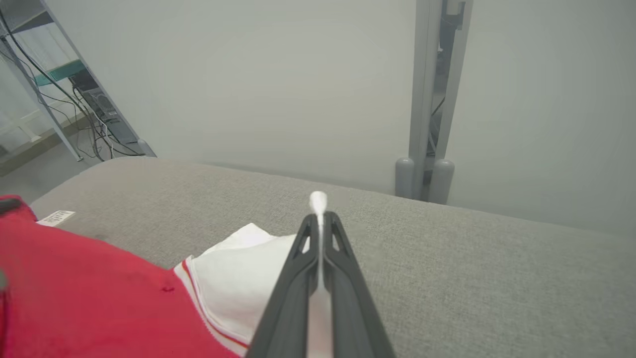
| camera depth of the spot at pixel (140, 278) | 23.4 cm. |
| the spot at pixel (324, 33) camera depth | 41.5 cm. |
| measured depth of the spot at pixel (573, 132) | 35.4 cm. |
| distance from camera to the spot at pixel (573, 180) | 39.7 cm. |
